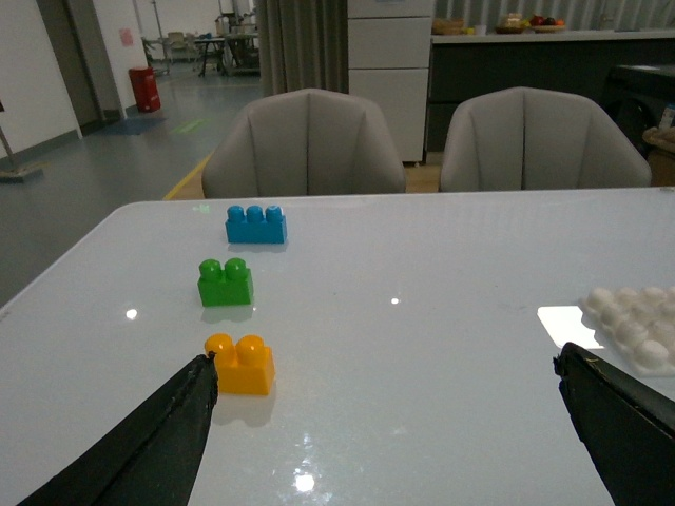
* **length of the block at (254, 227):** 9.7 cm
